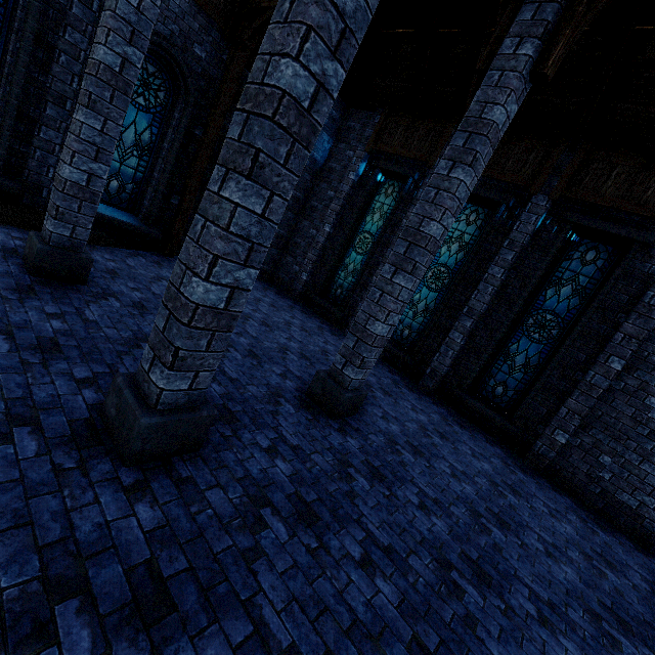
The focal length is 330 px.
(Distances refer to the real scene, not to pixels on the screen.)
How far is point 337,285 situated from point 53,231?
27.4 feet

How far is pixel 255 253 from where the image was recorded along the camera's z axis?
2684 mm

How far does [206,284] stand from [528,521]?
6.00 meters

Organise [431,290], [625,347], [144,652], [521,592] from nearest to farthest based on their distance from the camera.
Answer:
[144,652] < [521,592] < [625,347] < [431,290]

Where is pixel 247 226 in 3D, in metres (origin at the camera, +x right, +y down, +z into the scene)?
(-0.62, -0.77, 2.51)

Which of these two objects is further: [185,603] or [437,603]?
[437,603]

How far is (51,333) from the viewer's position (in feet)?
12.9

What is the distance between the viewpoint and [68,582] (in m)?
1.92

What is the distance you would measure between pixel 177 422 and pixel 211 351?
0.69 metres

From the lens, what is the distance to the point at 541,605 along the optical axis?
142 inches

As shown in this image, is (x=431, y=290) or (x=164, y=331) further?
(x=431, y=290)

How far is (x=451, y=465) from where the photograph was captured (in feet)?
18.9

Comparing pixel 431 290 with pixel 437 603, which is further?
pixel 431 290

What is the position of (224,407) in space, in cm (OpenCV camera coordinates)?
(-132, 103, 419)

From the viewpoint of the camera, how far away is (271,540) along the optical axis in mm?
2781

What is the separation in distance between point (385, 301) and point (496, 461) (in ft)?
15.5

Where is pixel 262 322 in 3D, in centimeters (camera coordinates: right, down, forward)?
(-161, -11, 812)

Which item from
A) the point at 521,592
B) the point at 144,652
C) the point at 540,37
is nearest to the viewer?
the point at 144,652

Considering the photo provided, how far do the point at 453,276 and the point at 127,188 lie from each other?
9.37 m

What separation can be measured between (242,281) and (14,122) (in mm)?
7754

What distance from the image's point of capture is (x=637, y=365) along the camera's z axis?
6.77 meters

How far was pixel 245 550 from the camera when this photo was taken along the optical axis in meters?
2.60

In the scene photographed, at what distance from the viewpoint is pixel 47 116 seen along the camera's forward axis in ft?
22.3
